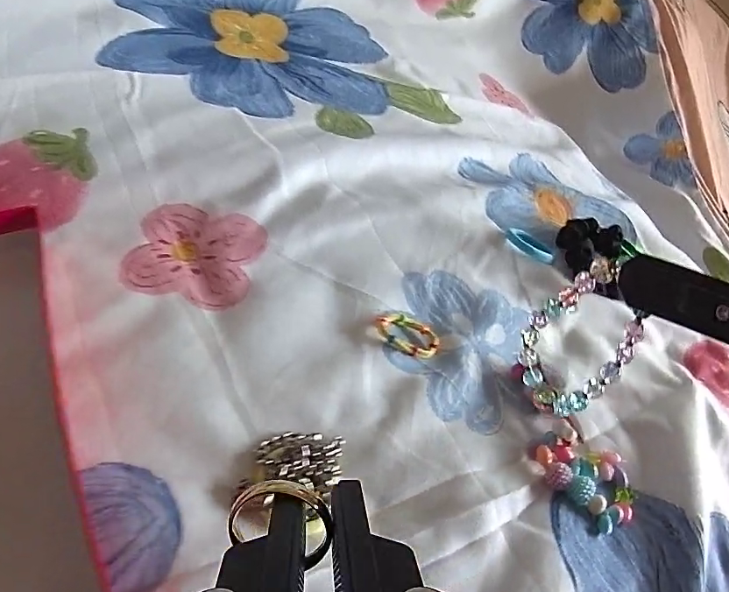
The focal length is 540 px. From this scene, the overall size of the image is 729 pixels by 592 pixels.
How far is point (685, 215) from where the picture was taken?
0.640 metres

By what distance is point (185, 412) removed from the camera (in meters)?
0.219

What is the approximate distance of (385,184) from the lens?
375 millimetres

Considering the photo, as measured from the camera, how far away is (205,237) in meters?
0.296

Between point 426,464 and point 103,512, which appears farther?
point 426,464

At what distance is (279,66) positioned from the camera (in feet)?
1.558

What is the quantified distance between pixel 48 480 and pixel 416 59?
54.6cm

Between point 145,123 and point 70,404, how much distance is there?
0.739 ft

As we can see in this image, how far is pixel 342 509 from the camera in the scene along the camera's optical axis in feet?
0.351

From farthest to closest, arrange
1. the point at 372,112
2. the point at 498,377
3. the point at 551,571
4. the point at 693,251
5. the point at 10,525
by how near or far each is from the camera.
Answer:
the point at 693,251
the point at 372,112
the point at 498,377
the point at 551,571
the point at 10,525

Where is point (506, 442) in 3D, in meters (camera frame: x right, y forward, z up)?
(0.071, 0.255, -0.071)

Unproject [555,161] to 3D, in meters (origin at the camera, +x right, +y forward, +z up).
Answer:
(0.204, 0.544, 0.146)

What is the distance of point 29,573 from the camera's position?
146mm

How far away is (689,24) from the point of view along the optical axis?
30.92 inches

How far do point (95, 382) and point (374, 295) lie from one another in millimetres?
155

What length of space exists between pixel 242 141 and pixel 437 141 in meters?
0.179

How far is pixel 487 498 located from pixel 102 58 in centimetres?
44.1

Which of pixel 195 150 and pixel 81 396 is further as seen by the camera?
pixel 195 150

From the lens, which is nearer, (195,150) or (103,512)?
(103,512)

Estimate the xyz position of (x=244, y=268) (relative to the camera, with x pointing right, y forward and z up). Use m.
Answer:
(-0.064, 0.289, 0.015)

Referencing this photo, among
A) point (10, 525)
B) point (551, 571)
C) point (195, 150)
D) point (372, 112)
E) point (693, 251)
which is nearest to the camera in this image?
point (10, 525)

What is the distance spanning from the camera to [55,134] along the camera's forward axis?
0.320m

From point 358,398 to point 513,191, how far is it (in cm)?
26.4
